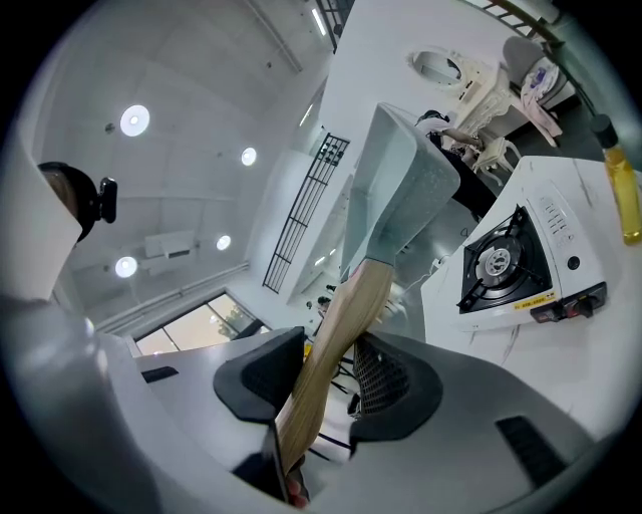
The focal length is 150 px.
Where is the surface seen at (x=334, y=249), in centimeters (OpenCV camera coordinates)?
(27.3, -24.3, 584.1)

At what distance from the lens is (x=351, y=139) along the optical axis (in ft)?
11.174

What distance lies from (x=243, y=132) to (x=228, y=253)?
381.6 centimetres

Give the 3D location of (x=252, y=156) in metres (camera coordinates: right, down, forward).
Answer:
(-2.089, -2.769, 3.516)

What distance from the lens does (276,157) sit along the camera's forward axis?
14.040 feet

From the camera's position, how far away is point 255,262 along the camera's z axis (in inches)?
209.51

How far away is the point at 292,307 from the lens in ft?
16.614

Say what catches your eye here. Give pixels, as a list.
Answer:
- stove [502,264]

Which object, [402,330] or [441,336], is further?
[402,330]

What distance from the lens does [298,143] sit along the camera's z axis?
4280mm

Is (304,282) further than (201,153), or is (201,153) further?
(304,282)

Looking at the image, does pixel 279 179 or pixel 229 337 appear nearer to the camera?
pixel 229 337

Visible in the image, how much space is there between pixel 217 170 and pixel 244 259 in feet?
10.932

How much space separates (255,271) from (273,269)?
87.1 cm

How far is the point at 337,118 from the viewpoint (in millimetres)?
2693

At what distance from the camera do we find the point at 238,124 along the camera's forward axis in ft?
9.401

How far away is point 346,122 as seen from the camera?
2.716 m

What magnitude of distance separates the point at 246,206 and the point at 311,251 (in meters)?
2.585
